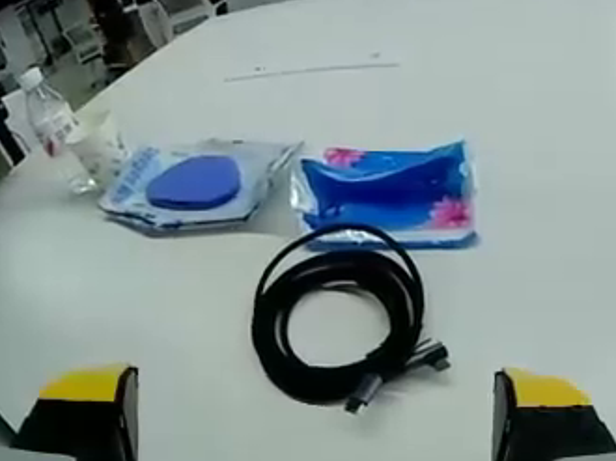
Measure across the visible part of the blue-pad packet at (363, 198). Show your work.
Real size ≈ 13.7 cm
Edge pixels: (293, 202), (472, 194)
Size in the image = √((472 - 293)² + (202 - 194)²) = 179 px
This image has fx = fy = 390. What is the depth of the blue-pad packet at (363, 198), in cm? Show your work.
Distance = focal length · real size / size in the image = 390 · 13.7 / 179 = 29.8 cm
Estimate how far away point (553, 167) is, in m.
0.29
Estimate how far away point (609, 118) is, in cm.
31.9
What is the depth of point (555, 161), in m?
0.29
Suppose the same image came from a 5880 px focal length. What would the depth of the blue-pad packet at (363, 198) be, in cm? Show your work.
Distance = focal length · real size / size in the image = 5880 · 13.7 / 179 = 450.0 cm
